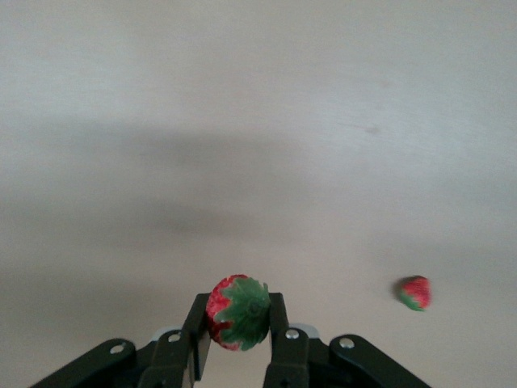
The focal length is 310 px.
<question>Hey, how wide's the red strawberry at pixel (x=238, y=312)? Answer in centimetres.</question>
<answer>2.9 centimetres</answer>
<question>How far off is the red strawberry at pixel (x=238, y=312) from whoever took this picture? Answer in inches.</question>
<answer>5.3 inches</answer>
